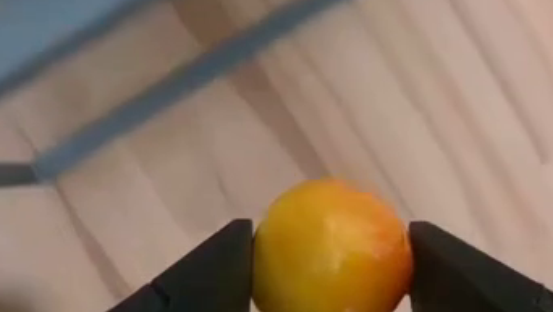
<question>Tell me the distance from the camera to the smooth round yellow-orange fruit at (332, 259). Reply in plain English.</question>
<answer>From the viewpoint of this photo, the smooth round yellow-orange fruit at (332, 259) is 9.4 cm away.</answer>
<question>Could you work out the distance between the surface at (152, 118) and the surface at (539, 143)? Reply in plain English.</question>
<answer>The distance separating the surface at (152, 118) and the surface at (539, 143) is roughly 23.2 cm.</answer>
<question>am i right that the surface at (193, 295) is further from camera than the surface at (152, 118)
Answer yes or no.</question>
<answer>No</answer>
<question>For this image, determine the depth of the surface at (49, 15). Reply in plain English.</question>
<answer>The surface at (49, 15) sits 15.8 cm from the camera.</answer>
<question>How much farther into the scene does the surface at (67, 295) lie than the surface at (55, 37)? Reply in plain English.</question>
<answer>The depth of the surface at (67, 295) minus the depth of the surface at (55, 37) comes out to 15.4 cm.</answer>
